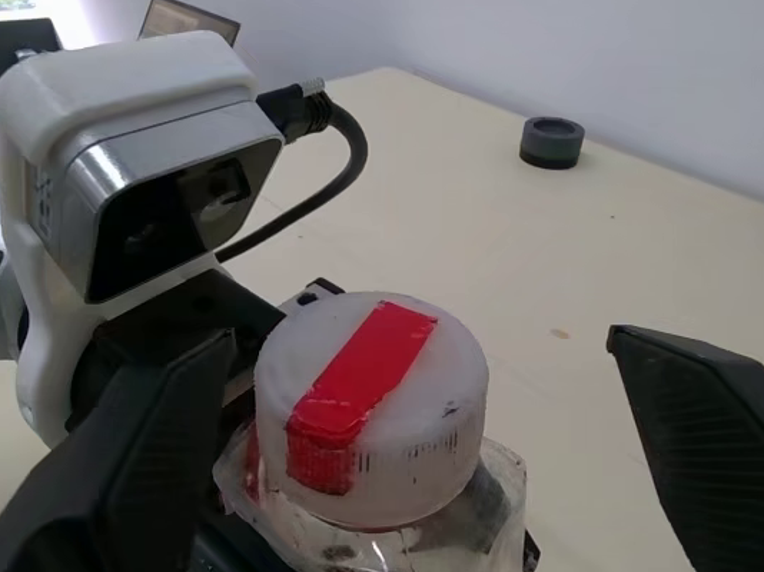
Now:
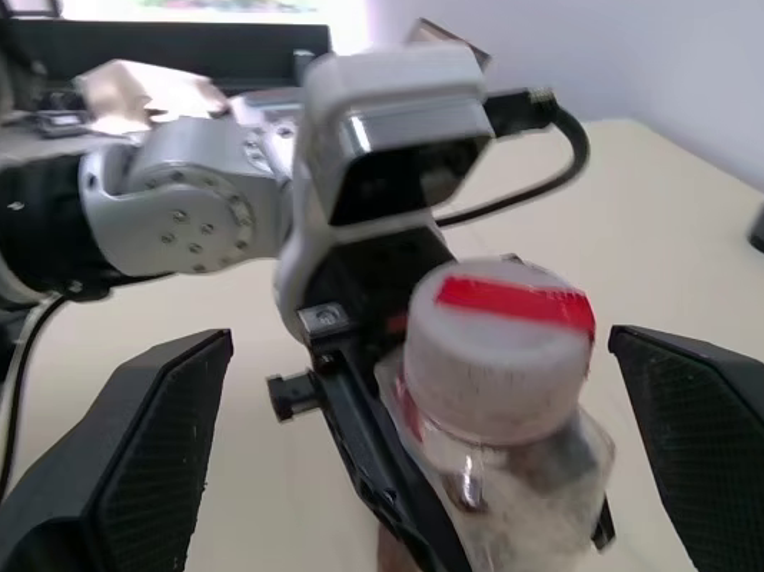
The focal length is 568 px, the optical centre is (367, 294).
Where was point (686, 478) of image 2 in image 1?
on the gripper
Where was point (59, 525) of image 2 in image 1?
on the gripper
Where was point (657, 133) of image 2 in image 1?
[417, 75]
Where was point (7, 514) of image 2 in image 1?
on the gripper
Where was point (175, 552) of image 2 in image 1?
on the gripper
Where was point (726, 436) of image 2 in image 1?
on the gripper
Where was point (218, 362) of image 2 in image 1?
on the gripper
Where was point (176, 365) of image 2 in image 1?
on the gripper
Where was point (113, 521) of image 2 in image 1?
on the gripper
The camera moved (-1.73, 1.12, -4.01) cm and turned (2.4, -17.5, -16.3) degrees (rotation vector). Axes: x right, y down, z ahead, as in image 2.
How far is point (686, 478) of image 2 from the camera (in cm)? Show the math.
In image 1: it moves with the camera, so can't triangulate
Depth ≈ 8.2 cm
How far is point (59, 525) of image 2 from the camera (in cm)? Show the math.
In image 1: it moves with the camera, so can't triangulate
Depth ≈ 5.6 cm
